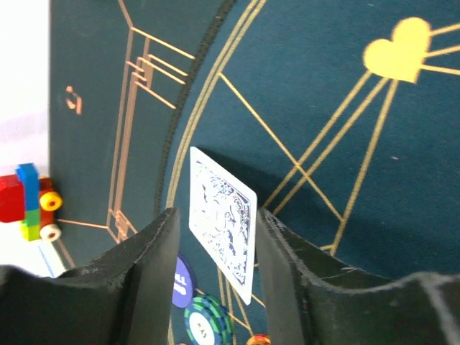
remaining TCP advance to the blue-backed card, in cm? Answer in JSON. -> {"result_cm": 3.8}
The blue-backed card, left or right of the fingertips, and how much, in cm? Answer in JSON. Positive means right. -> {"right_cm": 0.4}
